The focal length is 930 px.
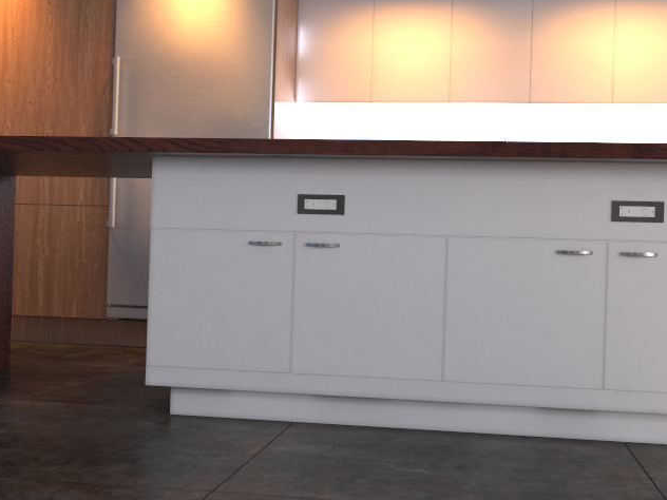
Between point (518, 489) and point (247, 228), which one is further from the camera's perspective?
point (247, 228)

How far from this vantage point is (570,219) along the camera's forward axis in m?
3.04

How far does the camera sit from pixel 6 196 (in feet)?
14.4

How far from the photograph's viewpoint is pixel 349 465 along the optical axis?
2.60 meters

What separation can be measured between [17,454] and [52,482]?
356mm

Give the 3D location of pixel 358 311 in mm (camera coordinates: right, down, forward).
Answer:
(84, 208, 3152)

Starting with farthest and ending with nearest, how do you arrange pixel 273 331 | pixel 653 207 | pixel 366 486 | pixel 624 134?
pixel 624 134 > pixel 273 331 > pixel 653 207 > pixel 366 486

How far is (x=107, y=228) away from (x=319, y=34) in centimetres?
179

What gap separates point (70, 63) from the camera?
18.3 ft

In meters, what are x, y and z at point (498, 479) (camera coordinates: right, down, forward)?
(0.44, 0.61, 2.49)

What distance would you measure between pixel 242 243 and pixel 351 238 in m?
0.38

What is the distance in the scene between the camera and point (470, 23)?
5.74 m

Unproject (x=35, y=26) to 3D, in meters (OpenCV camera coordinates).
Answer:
(-1.79, -1.34, 5.61)

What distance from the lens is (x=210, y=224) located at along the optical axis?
324cm

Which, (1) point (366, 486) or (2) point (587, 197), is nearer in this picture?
(1) point (366, 486)

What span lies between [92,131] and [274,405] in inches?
114

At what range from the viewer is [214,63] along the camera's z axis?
17.6 ft

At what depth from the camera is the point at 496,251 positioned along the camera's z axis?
10.1 feet

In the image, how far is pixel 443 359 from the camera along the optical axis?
10.2 ft

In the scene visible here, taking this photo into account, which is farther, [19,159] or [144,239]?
[144,239]

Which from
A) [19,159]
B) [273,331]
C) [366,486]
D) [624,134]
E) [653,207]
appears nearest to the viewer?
[366,486]

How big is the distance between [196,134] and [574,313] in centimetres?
295

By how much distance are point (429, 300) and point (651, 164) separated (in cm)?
84
